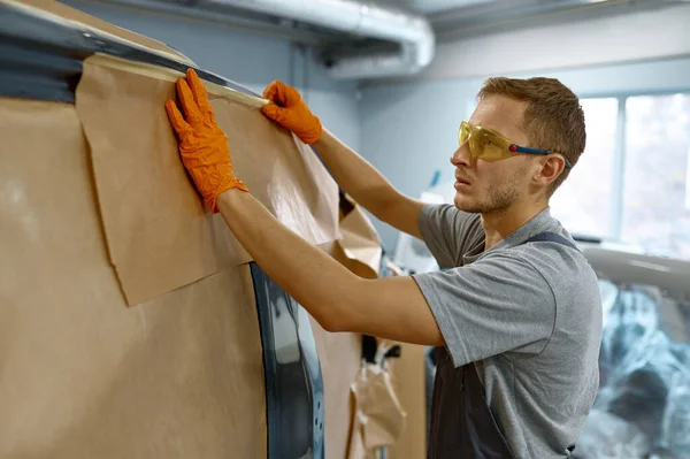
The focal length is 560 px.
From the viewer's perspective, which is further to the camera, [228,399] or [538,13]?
[538,13]

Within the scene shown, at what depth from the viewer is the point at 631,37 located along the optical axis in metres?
3.16

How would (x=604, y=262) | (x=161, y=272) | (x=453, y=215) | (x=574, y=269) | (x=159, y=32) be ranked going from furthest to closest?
1. (x=159, y=32)
2. (x=604, y=262)
3. (x=453, y=215)
4. (x=574, y=269)
5. (x=161, y=272)

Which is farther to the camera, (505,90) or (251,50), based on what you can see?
(251,50)

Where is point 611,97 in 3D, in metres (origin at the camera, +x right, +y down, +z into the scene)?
(1.62, -0.81, 3.43)

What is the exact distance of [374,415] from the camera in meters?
1.47

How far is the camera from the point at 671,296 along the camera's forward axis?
6.70ft

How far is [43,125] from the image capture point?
1.89ft

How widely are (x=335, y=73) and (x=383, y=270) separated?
2880mm

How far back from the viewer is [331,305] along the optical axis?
889 mm

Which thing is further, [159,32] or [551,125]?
[159,32]

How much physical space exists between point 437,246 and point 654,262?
108cm

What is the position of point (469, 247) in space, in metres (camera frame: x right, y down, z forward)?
(0.31, 0.05, 1.39)

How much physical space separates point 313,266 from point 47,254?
412mm

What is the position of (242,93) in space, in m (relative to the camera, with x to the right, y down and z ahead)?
(-0.19, -0.26, 1.06)

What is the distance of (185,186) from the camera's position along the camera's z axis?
81 centimetres

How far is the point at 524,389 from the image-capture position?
3.52ft

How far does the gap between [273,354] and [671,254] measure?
231 centimetres

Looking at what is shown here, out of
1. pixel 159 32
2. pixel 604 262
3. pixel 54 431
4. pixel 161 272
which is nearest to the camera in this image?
pixel 54 431

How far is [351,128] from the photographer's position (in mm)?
4781

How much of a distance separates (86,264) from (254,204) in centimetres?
31

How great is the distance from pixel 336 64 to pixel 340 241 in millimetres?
3001

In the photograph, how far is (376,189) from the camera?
1520 mm
